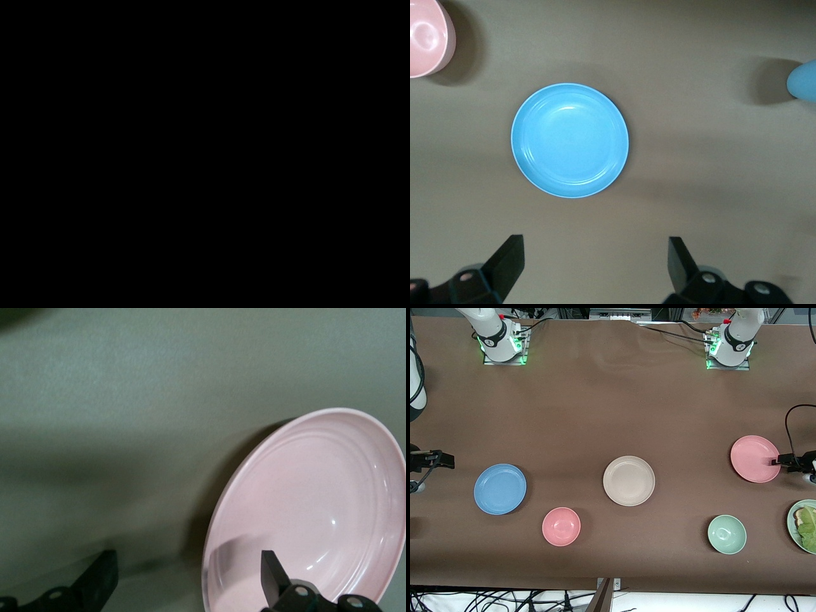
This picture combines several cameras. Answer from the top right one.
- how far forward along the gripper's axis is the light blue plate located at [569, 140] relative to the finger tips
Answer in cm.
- About 27.8 cm
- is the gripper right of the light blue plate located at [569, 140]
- Yep
